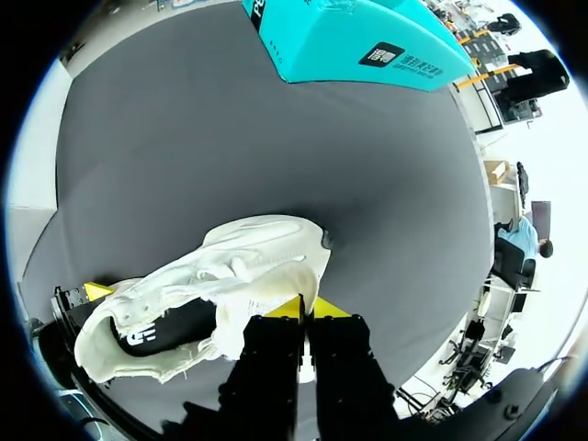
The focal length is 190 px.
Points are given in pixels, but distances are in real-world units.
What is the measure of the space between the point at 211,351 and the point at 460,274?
21.45 inches

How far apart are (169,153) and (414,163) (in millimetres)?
365

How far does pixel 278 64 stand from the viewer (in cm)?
18.9

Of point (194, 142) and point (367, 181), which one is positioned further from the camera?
point (367, 181)

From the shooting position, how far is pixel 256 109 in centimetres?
19.5

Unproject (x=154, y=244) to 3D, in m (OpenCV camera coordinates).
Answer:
(-0.166, 0.020, 0.160)

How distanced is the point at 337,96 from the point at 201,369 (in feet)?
1.40

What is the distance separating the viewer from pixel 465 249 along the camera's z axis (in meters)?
0.38

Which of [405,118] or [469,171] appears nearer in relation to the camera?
[405,118]

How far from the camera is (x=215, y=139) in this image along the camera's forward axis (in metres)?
0.18

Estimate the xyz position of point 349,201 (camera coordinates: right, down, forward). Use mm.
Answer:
(53, -31, 241)

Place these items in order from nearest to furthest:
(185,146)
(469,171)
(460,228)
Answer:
(185,146)
(460,228)
(469,171)

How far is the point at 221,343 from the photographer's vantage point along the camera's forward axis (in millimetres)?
142

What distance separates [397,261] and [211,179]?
0.917 feet

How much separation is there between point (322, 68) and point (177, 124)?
192 millimetres

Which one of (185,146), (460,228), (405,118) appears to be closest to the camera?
(185,146)

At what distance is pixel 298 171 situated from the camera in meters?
0.22

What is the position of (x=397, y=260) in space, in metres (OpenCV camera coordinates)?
(0.140, 0.054, 0.276)

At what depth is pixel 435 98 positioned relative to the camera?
0.34m

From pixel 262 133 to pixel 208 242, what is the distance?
13.4 cm

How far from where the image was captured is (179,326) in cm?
16.1

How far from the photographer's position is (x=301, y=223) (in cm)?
17.0

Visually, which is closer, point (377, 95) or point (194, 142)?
point (194, 142)
